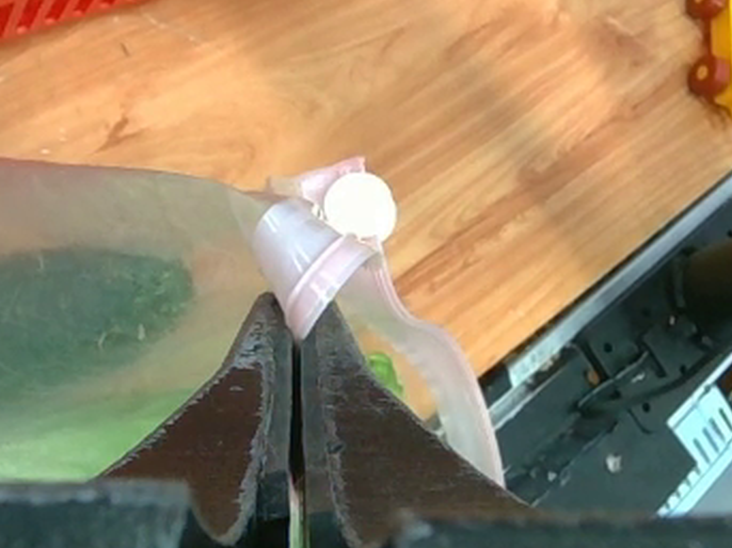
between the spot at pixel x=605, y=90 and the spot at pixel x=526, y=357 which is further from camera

The spot at pixel x=605, y=90

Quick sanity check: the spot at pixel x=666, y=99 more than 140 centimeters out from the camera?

No

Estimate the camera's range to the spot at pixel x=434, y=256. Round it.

About 51 centimeters

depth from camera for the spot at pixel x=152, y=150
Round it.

About 44 centimeters

